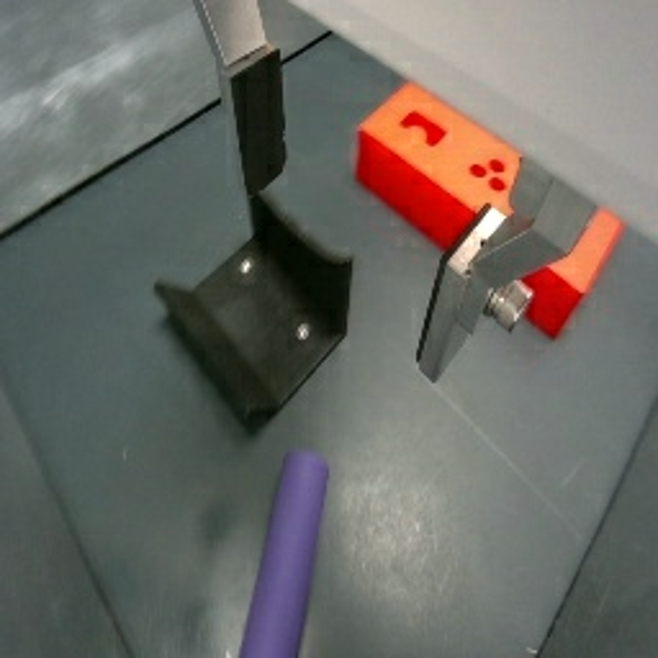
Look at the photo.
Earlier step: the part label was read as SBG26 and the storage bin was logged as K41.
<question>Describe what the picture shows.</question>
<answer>A gripper's two fingers are above a grey surface with a black bracket-like holder, a purple rod and an orange-red block with holes in it.</answer>
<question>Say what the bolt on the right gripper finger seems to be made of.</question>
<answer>It seems to be made of metal.</answer>
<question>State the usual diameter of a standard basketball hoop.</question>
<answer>About 46 cm (18 inches).</answer>
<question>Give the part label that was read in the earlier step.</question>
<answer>The part label was SBG26.</answer>
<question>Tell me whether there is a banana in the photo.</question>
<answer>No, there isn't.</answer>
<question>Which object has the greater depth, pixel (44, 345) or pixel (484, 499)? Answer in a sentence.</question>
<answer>Pixel (44, 345) is further away.</answer>
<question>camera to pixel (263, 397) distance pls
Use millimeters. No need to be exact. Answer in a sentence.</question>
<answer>The depth is 302 millimeters.</answer>
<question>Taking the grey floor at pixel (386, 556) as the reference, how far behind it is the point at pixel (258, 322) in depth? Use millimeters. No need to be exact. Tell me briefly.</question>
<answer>73 millimeters farther.</answer>
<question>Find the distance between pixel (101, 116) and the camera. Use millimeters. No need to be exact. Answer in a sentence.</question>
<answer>Pixel (101, 116) sits about 425 millimeters away.</answer>
